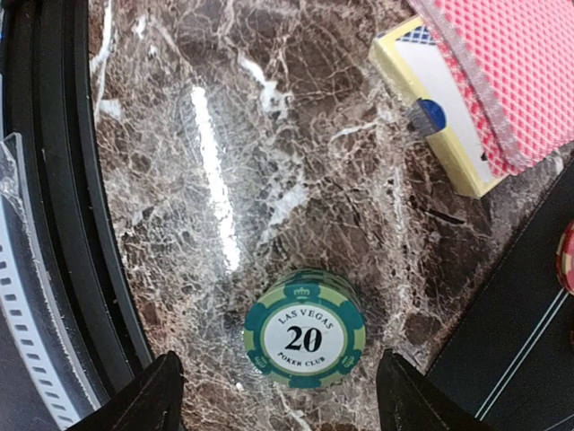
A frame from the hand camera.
**Is pixel <209, 402> or is pixel <465, 74> the farther one from the camera?**
pixel <209, 402>

**Compare pixel <119, 82> with pixel <495, 128>: which one is closer to the camera?**
pixel <495, 128>

**Range to pixel <402, 39>?**
about 8.6 cm

**What's the range from the camera to pixel <291, 162>?**
about 11.6 cm

**For this image, is pixel <78, 266> less than 6 cm away from the camera? (yes/no)**
no

